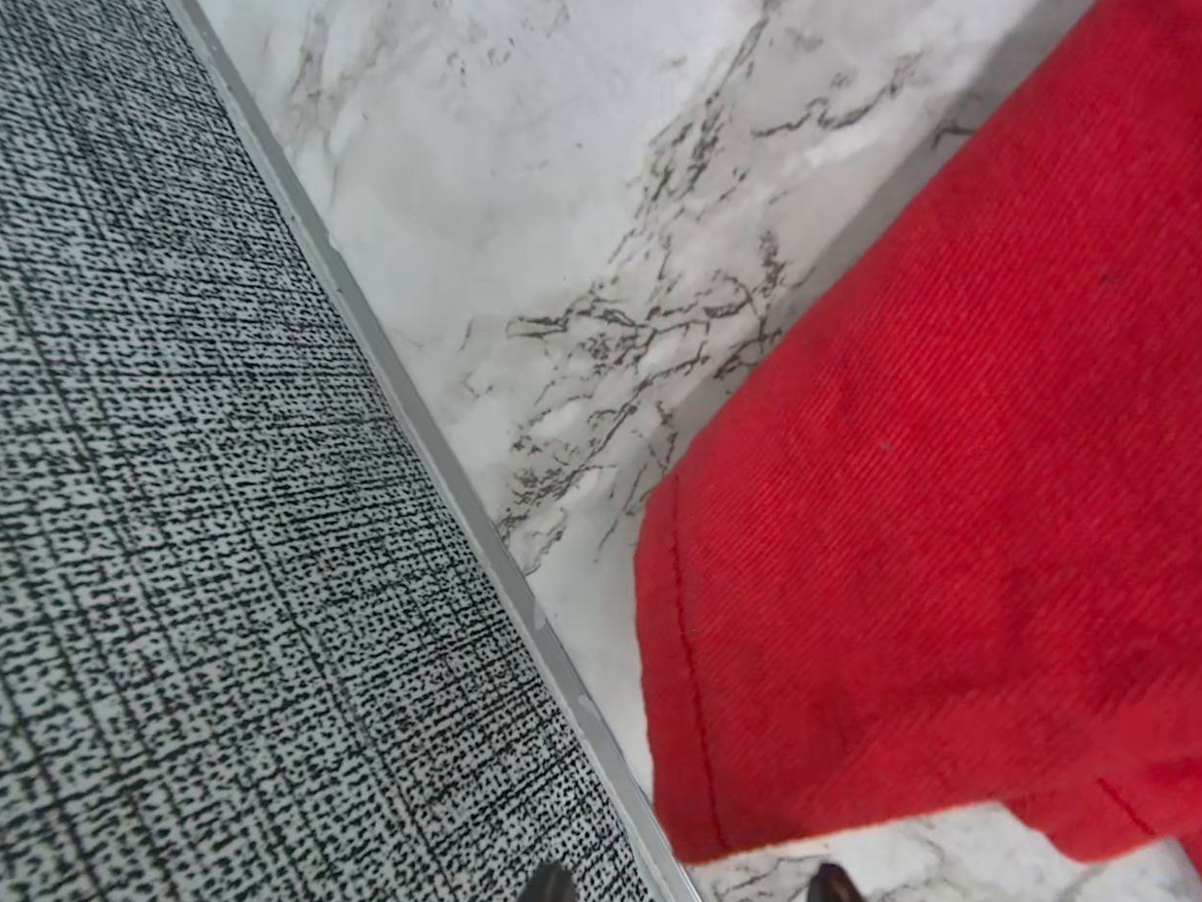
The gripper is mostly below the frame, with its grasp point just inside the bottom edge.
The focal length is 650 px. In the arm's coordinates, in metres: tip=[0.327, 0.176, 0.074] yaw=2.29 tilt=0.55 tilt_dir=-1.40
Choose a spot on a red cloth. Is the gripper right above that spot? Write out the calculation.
Red cloth: pixel (1118, 535)
Spot straight below the gripper: (714, 839)
Offset right in the image ≈ 0.053 m
Offset up in the image ≈ 0.048 m
Image right, in the arm's axes = (cos(yaw), sin(yaw)) = (cos(2.29), sin(2.29)) = (-0.659, 0.752)
Image up, in the arm's axes = (-sin(yaw), cos(yaw)) = (-0.752, -0.659)
Move = offset right × image right + offset up × image up = 0.053 × (-0.659, 0.752) + 0.048 × (-0.752, -0.659) = (-0.071, 0.008) m
New position = tip + move = (0.327, 0.176) + (-0.071, 0.008) = (0.256, 0.184) m
Length of the move = √((-0.071)² + 0.008²) = 0.071 m
Lined up (within 0.02 m)? 0.071 ≥ 0.02, so no
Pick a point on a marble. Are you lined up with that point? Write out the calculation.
Marble: pixel (608, 136)
Spot straight below the gripper: (714, 839)
Offset right in the image ≈ -0.054 m
Offset up in the image ≈ 0.124 m
Image right, in the arm's axes = (cos(yaw), sin(yaw)) = (cos(2.29), sin(2.29)) = (-0.659, 0.752)
Image up, in the arm's axes = (-sin(yaw), cos(yaw)) = (-0.752, -0.659)
Move = offset right × image right + offset up × image up = -0.054 × (-0.659, 0.752) + 0.124 × (-0.752, -0.659) = (-0.058, -0.122) m
New position = tip + move = (0.327, 0.176) + (-0.058, -0.122) = (0.269, 0.054) m
Length of the move = √((-0.058)² + (-0.122)²) = 0.135 m
Lined up (within 0.02 m)? 0.135 ≥ 0.02, so no
